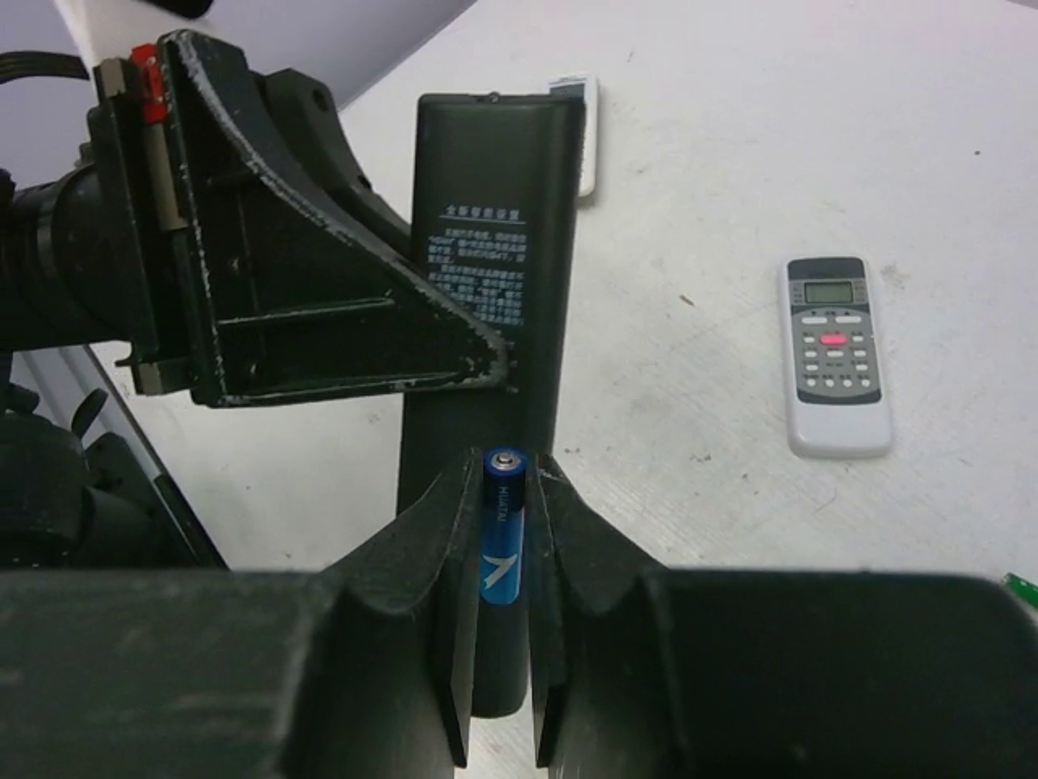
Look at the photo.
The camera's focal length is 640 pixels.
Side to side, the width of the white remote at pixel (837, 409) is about 5.1 cm.
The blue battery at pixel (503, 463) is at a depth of 14.1 cm.
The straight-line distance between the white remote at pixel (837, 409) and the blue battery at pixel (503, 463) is 28.6 cm.
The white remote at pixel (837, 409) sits 35.9 cm from the camera.
